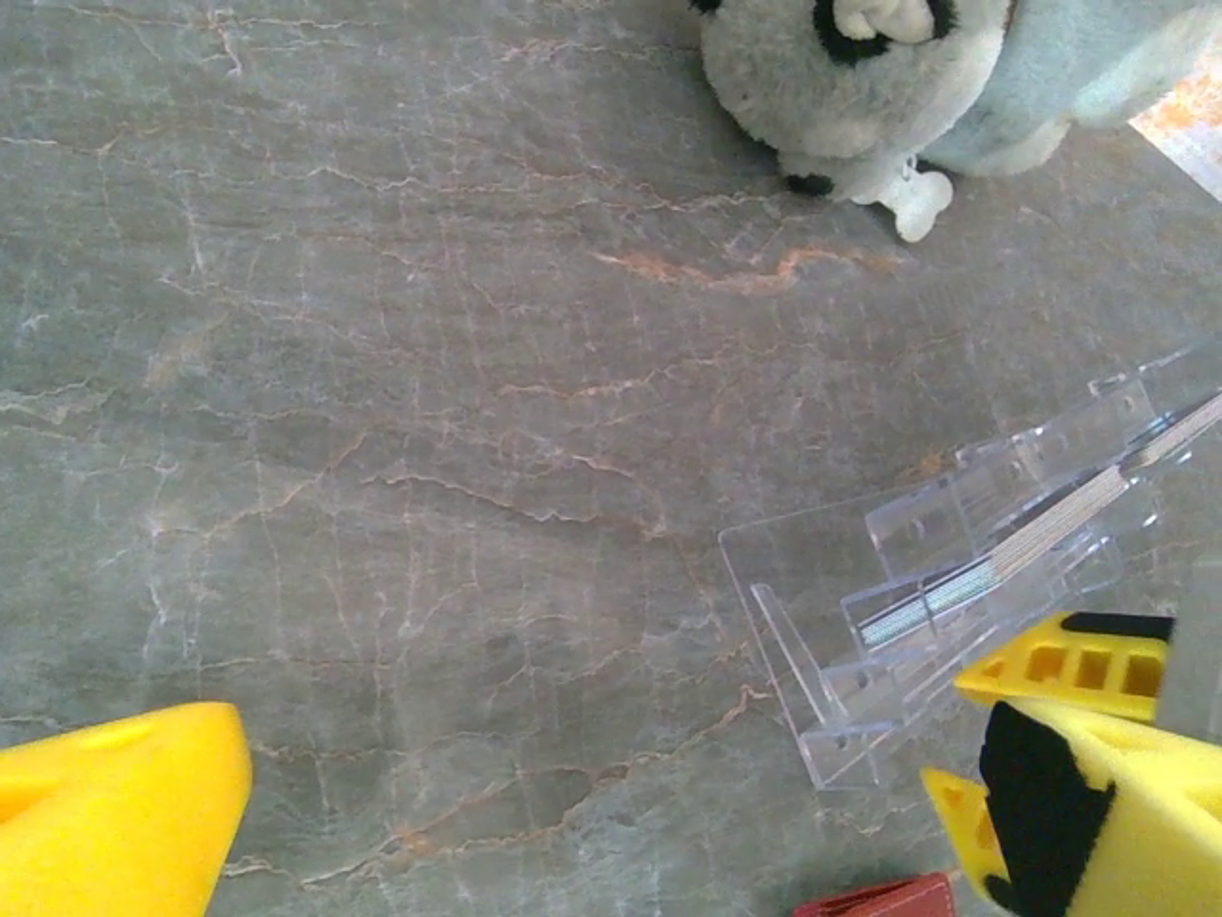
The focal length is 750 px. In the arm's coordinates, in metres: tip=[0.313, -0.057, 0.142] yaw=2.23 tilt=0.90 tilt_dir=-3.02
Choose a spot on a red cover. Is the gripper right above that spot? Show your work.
Red cover: at (930, 889)
Where the gripper would land: (354, 708)
Offset right in the picture ≈ 0.205 m
Offset up in the picture ≈ -0.068 m
Picture right, in the arm's axes = (cos(yaw), sin(yaw)) = (cos(2.23), sin(2.23)) = (-0.612, 0.790)
Picture up, in the arm's axes = (-sin(yaw), cos(yaw)) = (-0.790, -0.612)
Move = offset right × picture right + offset up × picture up = 0.205 × (-0.612, 0.790) + (-0.068) × (-0.790, -0.612) = (-0.072, 0.204) m
New position = tip + move = (0.313, -0.057) + (-0.072, 0.204) = (0.241, 0.147) m
Distance to move = √((-0.072)² + 0.204²) = 0.216 m
Lined up (within 0.02 m)? 0.216 ≥ 0.02, so no
